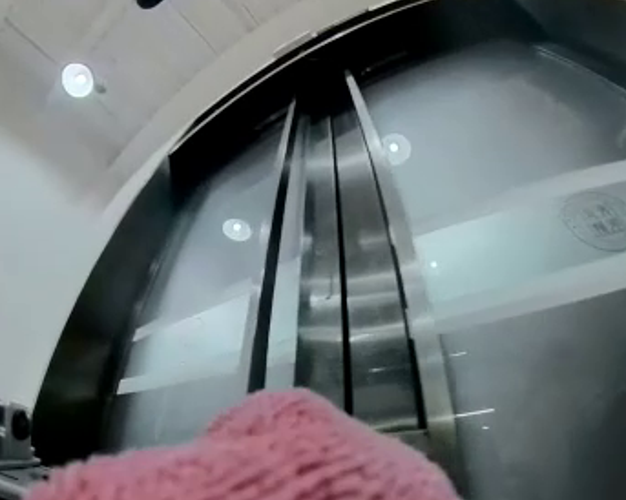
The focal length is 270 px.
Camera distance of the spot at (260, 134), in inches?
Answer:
55.9 inches
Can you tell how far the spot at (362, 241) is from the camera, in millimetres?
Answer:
524 millimetres
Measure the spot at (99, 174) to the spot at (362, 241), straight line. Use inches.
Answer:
207.1 inches
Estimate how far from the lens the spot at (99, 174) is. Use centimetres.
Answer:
408.2 centimetres
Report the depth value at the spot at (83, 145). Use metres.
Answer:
3.942 metres
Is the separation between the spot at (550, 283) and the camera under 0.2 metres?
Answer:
no
